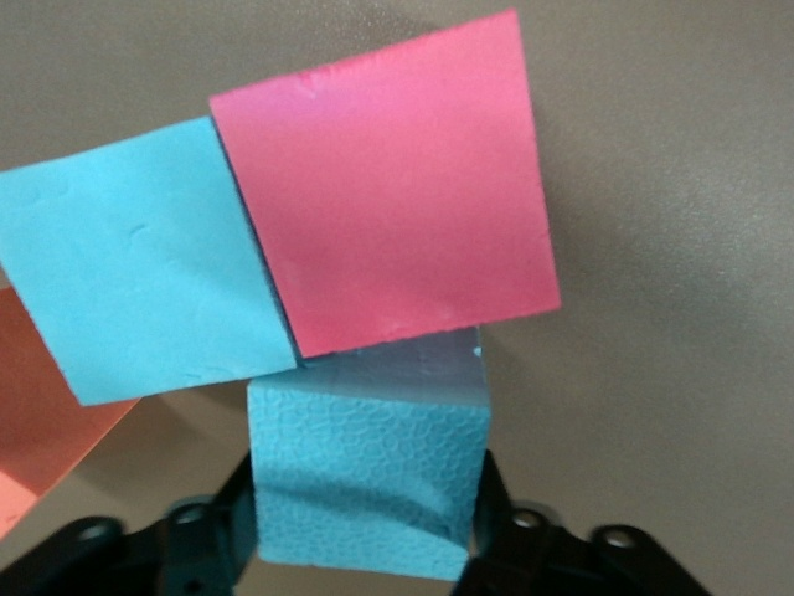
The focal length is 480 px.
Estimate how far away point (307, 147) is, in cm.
9.6
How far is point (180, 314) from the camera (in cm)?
11.2
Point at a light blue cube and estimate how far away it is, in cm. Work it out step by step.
Pixel: (366, 478)
Edge pixels: (251, 469), (484, 454)
Span in pixels = √((484 - 251)² + (469 - 454)²) = 233 px
Real span ≈ 6.0 cm
Distance from the camera = focal length × real span / span in pixels = 480 × 6.0 / 233 = 12.4 cm
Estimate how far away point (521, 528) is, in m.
0.110
